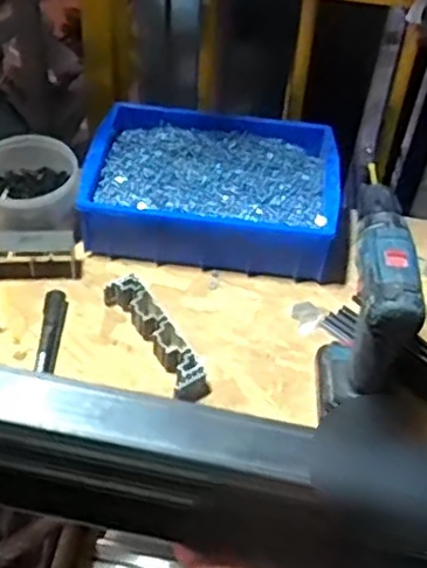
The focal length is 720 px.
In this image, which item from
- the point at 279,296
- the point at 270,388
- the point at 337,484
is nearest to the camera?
the point at 337,484

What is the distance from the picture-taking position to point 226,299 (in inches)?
32.79

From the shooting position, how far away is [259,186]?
0.882m

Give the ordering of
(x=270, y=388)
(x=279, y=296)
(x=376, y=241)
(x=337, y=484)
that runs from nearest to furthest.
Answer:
(x=337, y=484) → (x=376, y=241) → (x=270, y=388) → (x=279, y=296)

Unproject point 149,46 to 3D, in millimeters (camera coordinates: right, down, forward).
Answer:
(-102, -379, 1099)

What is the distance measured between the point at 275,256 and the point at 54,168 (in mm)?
302

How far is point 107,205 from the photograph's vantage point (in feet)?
2.672

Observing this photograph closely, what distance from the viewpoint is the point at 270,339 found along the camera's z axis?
0.805 meters

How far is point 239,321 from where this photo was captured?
816mm

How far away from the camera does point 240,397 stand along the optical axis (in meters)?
0.755

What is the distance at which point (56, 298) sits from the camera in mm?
804

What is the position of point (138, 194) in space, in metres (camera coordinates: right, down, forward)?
(-0.089, -0.108, 0.844)

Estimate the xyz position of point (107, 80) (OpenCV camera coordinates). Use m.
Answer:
(-0.157, -0.301, 1.024)

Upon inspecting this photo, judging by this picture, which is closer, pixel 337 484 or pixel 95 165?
pixel 337 484

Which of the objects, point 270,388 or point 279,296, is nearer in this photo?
point 270,388

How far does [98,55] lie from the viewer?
1.011 meters

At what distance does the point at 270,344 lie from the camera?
31.53 inches

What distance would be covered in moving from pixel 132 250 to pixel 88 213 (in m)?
0.080

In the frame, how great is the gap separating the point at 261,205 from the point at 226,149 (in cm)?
10.3

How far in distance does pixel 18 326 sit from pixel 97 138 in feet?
0.875

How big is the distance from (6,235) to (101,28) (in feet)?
1.189

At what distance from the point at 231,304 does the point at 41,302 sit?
212 mm

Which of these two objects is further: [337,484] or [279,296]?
[279,296]
